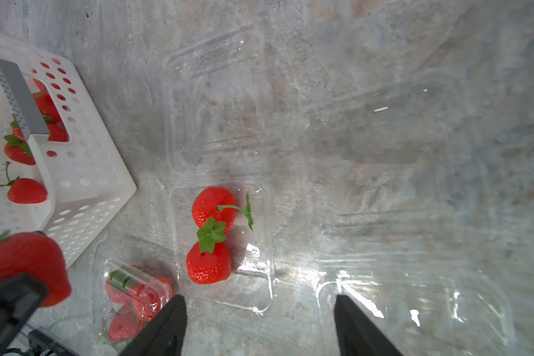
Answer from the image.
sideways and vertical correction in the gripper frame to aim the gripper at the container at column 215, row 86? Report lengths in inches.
left: 1.9 in, up: 3.0 in
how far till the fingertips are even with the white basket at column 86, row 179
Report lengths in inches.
5.0 in
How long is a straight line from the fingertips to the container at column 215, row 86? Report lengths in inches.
7.1 in
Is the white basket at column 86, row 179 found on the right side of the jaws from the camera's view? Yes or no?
no
